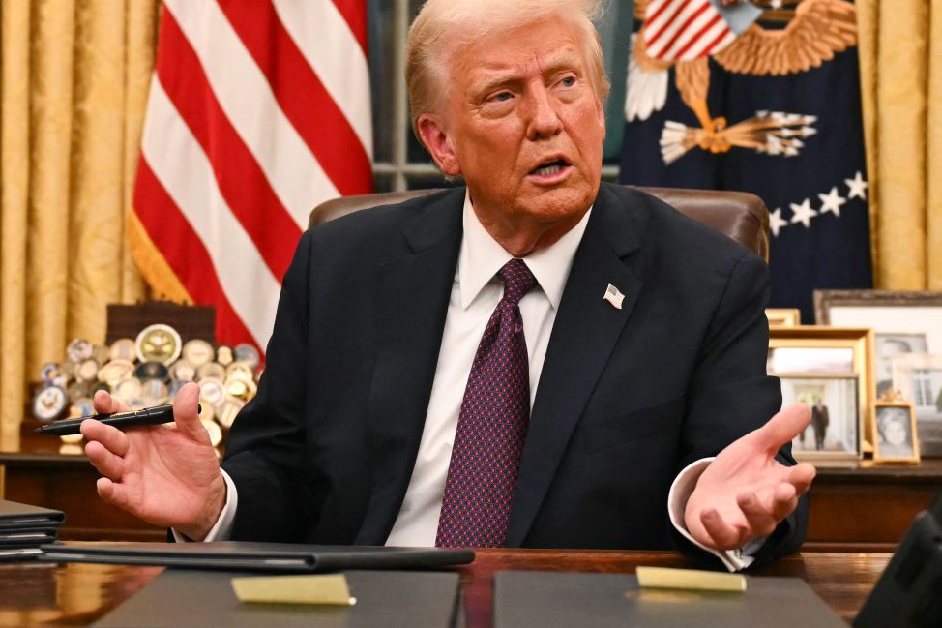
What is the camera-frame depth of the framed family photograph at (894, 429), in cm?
281.2
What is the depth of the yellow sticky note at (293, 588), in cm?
104.5
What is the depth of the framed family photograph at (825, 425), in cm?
281.1
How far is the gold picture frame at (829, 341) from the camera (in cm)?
291.8
